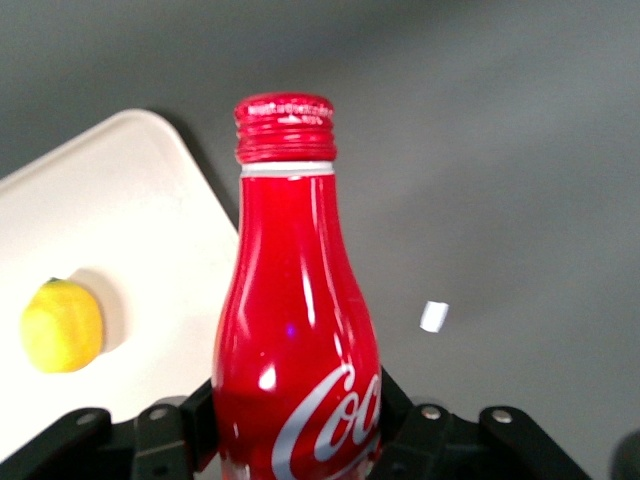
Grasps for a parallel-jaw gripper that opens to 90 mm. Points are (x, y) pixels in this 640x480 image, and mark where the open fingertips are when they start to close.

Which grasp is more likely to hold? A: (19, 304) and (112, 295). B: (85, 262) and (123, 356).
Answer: A

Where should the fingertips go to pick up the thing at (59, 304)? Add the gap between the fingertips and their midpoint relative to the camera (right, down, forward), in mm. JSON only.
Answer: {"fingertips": [[48, 273], [92, 365]], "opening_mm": 90, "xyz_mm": [-219, 69, 330]}

